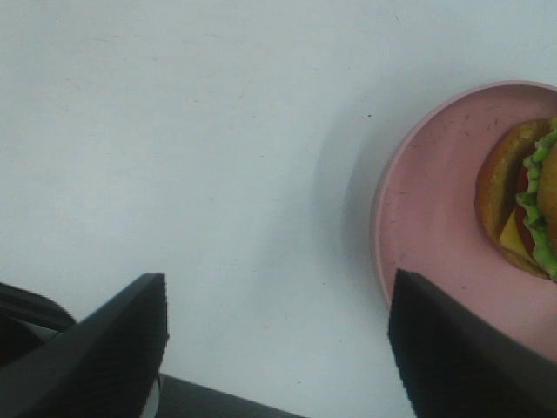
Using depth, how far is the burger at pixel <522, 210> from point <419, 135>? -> Point <419, 135> lies at a distance from the burger at pixel <522, 210> of about 81 mm.
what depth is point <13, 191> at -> The distance between the lens and point <13, 191> is 274 mm.
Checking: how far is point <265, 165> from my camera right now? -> By my estimate, point <265, 165> is 297 mm from the camera.
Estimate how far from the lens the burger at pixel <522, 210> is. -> The distance between the camera and the burger at pixel <522, 210> comes out to 261 mm.
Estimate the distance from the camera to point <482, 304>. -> Point <482, 304> has a depth from the camera of 314 mm.
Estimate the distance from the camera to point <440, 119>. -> The scene depth at point <440, 119> is 306 mm.
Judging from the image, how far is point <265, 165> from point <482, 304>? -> Point <265, 165> and point <482, 304> are 185 mm apart.
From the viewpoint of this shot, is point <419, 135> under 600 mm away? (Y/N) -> Y
